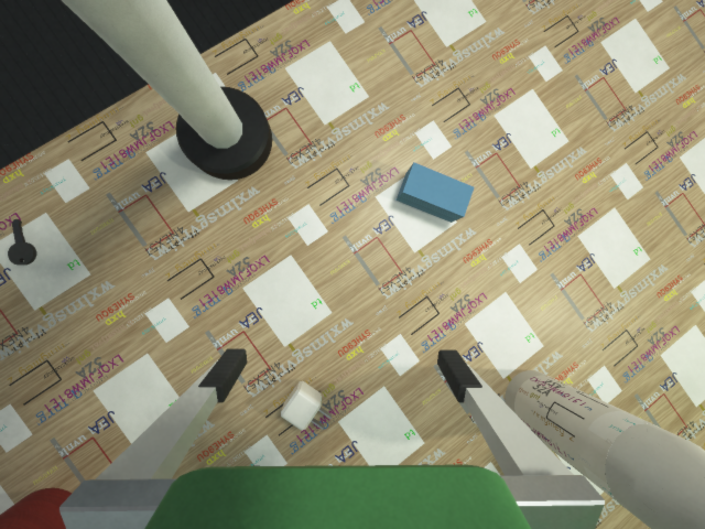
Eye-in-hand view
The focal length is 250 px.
Distance from camera to the block at (435, 193): does it exceed 5.9 in? yes
Compare the depth of the spot at (104, 49) and the spot at (535, 431); which is closer to the camera? Use a full sentence. When the spot at (104, 49) and the spot at (535, 431) are compared by distance to the camera, the closer is the spot at (535, 431).
how far between the spot at (399, 450) and the bottle at (616, 451)
Report lengths in inches. Use a full sentence. The actual distance between the spot at (399, 450) and the bottle at (616, 451) is close to 7.0 in.
the depth at the key at (21, 247)? Report lengths in inches. Use a full sentence. The distance between the lens and the key at (21, 247) is 9.8 in.
Judge whether the spot at (510, 121) lies more than 30 in away from the camera. no
Tell me the distance from the camera to the bottle at (616, 451). Report lengths in inches. Use a full sentence. The range from the camera to the bottle at (616, 451) is 7.0 in.
Between the spot at (370, 192) and the plug at (303, 407), what's closest to the camera? Use a full sentence. Between the spot at (370, 192) and the plug at (303, 407), the one that comes first in depth is the plug at (303, 407).
how far away is the spot at (399, 450) from the camera in this shot
Report lengths in inches. Use a full sentence. The distance from the camera to the spot at (399, 450) is 10.7 in.
